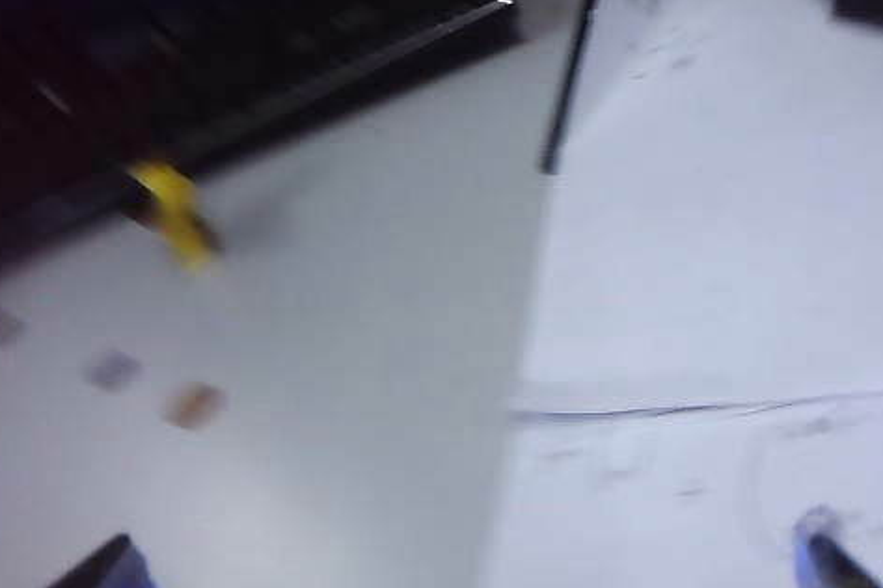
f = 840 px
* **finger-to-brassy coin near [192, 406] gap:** 28 cm
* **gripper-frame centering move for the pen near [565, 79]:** Right by 1 cm, down by 9 cm
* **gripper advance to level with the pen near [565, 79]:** 35 cm
